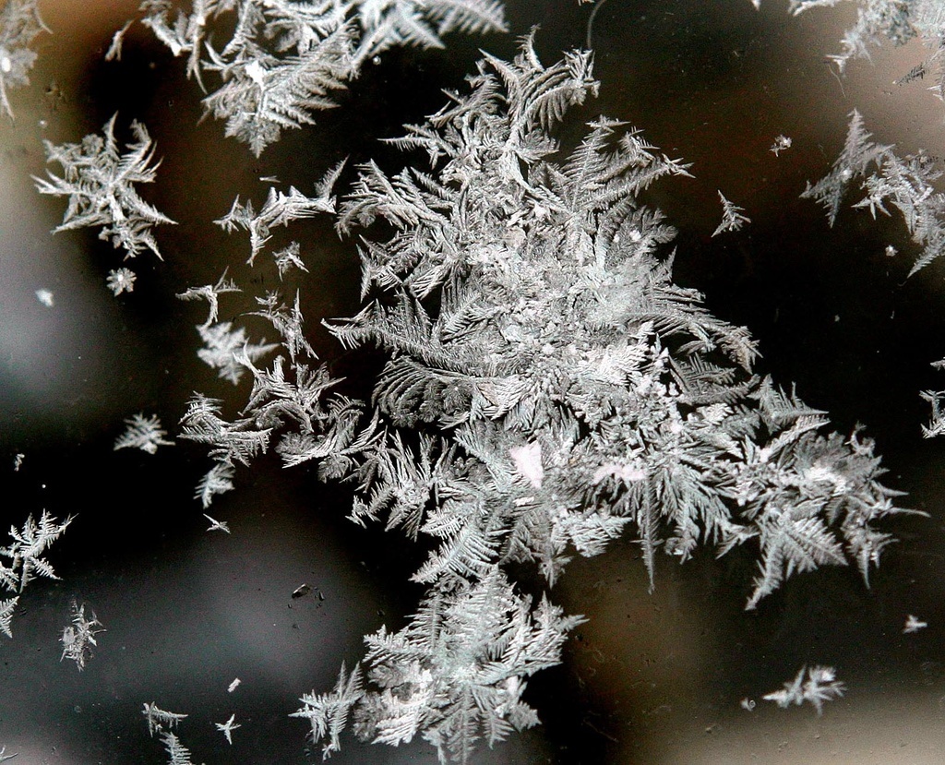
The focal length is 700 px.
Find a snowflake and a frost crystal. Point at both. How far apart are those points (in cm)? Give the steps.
Snowflake: pixel (143, 435), depth ≈ 5.9 cm
Frost crystal: pixel (107, 187), depth ≈ 5.8 cm
Gap in the image plane ≈ 2.1 cm
Depth gap = 5.9 − 5.8 = 0.1 cm
Straight-line distance = √(gap in the image plane² + depth gap²) = √(2.1² + 0.1²) = 2.1 cm
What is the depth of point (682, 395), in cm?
5.6
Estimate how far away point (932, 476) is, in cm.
5.6
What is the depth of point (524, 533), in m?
0.056
